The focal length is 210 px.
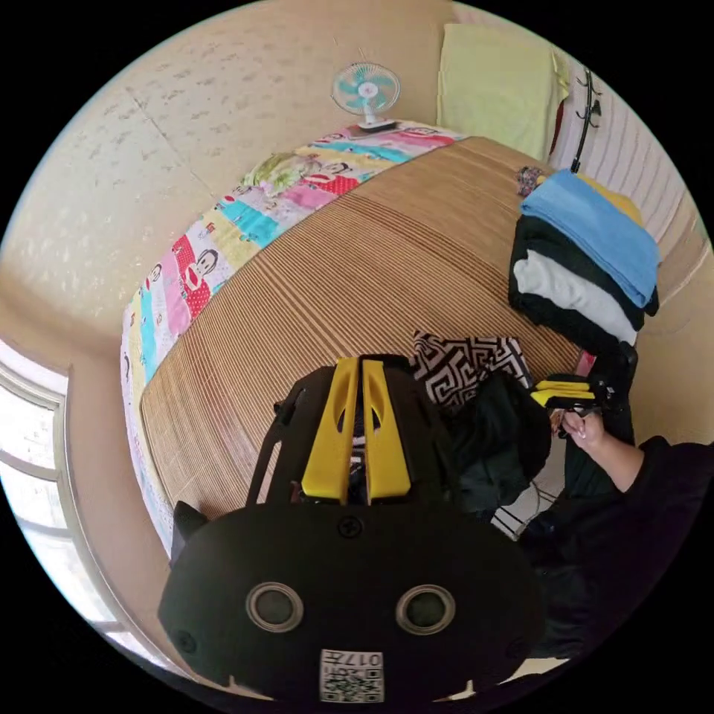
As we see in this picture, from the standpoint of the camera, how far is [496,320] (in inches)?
13.52

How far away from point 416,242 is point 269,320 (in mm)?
385

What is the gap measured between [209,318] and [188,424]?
0.301 meters

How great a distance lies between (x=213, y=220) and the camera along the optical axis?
70.6cm

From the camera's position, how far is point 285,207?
0.591 metres

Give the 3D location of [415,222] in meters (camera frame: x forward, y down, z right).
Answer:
(0.447, -0.355, 0.136)

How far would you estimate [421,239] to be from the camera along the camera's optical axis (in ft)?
1.406

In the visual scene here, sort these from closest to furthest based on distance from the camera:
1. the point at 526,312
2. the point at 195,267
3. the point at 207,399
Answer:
1. the point at 526,312
2. the point at 207,399
3. the point at 195,267

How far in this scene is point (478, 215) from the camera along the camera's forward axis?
0.417 meters

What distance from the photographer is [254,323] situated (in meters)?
0.457

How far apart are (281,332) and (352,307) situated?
0.162 metres

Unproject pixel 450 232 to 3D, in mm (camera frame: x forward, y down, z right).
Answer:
(418, -315, 214)

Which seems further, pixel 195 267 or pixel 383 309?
pixel 195 267

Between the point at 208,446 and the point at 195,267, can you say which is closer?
the point at 208,446

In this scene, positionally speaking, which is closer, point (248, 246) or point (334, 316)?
point (334, 316)

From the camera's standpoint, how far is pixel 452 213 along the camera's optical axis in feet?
1.423

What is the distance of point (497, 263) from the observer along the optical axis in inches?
14.65

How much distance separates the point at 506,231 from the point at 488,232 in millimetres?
55

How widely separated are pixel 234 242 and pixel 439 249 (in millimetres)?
672

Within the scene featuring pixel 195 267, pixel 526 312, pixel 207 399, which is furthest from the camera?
pixel 195 267

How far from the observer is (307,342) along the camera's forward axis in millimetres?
411

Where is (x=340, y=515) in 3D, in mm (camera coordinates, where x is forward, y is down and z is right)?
(49, 42, -6)

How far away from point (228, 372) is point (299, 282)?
27.2cm
